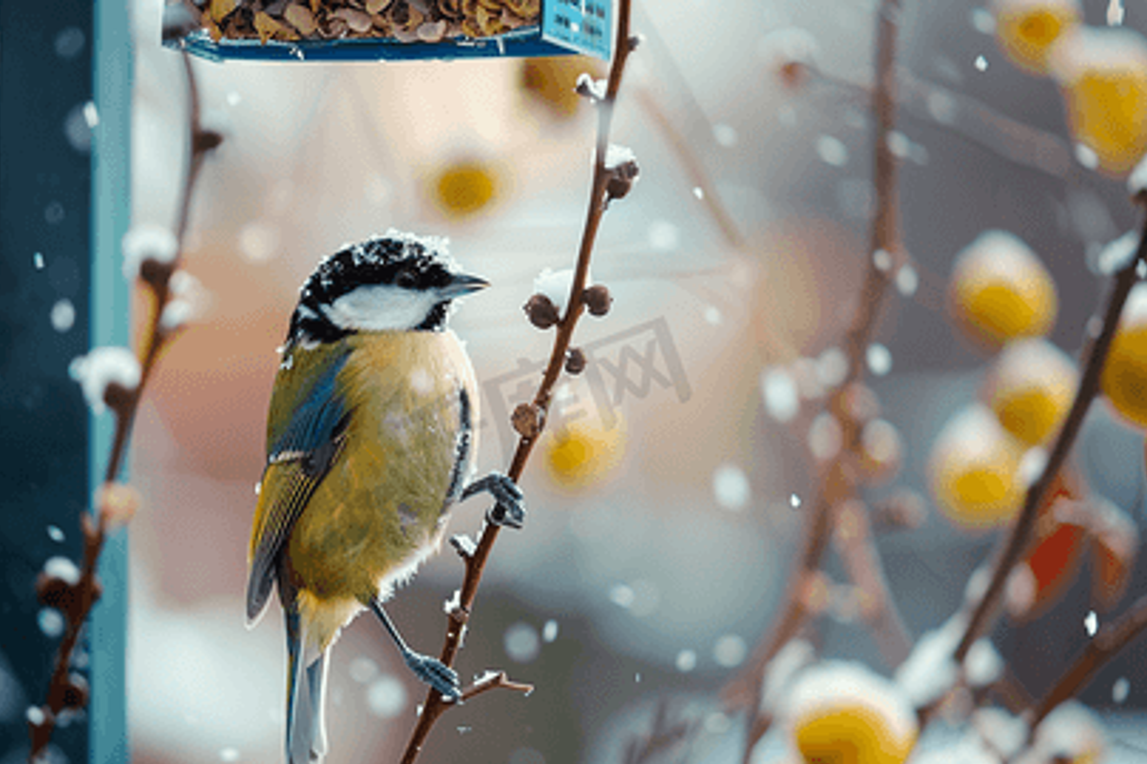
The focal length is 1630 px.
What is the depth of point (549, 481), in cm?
42.6
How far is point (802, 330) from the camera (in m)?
0.440
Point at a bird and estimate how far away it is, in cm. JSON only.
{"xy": [361, 464], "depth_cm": 37.3}
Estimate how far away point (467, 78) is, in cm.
43.4
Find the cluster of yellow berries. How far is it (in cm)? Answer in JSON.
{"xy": [1012, 384], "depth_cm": 39.1}
